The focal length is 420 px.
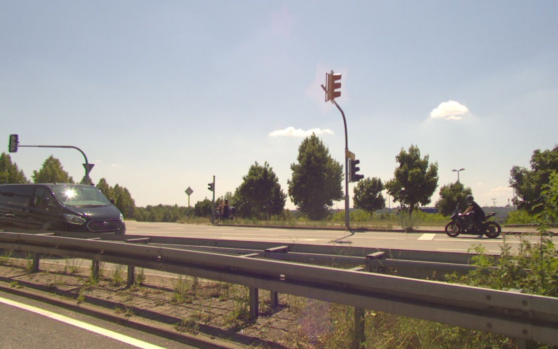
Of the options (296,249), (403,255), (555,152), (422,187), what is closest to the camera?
(403,255)

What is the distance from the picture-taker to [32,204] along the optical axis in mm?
11833

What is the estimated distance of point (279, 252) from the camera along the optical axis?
37.8ft

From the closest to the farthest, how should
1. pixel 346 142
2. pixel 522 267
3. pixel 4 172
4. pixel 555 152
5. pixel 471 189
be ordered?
pixel 522 267
pixel 346 142
pixel 555 152
pixel 471 189
pixel 4 172

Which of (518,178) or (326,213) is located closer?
(518,178)

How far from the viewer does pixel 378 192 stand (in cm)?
5416

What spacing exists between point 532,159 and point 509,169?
185cm

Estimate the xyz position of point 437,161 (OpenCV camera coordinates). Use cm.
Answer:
(1451, -118, 3897)

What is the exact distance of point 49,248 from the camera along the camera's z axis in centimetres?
686

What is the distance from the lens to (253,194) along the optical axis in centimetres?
5783

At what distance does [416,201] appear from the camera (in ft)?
131

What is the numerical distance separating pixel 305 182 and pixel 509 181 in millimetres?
16573

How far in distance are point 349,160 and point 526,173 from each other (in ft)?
60.2

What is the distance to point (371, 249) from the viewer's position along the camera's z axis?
1229 centimetres

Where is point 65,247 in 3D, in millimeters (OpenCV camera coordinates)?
(-3343, 1116, 6552)

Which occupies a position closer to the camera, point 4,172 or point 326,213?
point 326,213

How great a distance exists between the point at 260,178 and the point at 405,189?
22.3 meters

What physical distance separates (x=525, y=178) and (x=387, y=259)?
27.8m

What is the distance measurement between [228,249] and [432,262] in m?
5.69

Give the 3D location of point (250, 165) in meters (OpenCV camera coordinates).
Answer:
(-3.96, -1.17, 58.95)

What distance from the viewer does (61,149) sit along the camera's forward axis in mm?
31283

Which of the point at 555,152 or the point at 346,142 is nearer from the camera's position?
the point at 346,142

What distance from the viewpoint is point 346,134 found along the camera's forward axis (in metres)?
22.3
